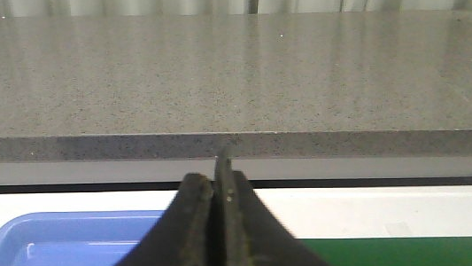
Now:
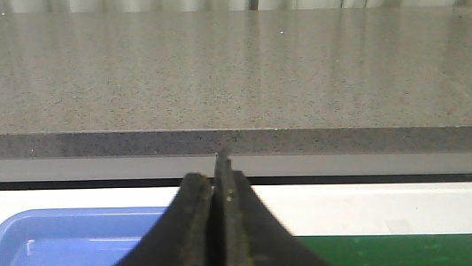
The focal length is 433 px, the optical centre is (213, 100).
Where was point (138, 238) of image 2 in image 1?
[137, 241]
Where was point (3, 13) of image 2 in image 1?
[3, 17]
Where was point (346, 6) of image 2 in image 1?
[346, 10]
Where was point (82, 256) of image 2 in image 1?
[82, 260]
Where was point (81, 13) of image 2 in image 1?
[81, 16]
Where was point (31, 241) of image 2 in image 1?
[31, 245]
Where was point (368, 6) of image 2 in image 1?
[368, 10]
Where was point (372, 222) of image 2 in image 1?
[372, 226]
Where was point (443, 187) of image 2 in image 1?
[442, 190]
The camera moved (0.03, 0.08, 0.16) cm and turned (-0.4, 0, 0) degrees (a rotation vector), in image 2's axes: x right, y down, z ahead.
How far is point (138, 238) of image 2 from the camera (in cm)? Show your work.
In image 1: (137, 241)
Lens distortion: small
Corrected for the turn = (137, 241) rotated by (0.4, 0, 0) degrees = (137, 238)
Shift in x = 137 - 138 = -1 px, too small to triangulate
Depth: about 53.3 cm
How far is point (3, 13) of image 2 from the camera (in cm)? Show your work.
In image 1: (3, 17)
Lens distortion: small
Corrected for the turn = (3, 17) rotated by (0.4, 0, 0) degrees = (3, 14)
Shift in y = 14 - 13 = 1 px, too small to triangulate
Depth: about 118.5 cm
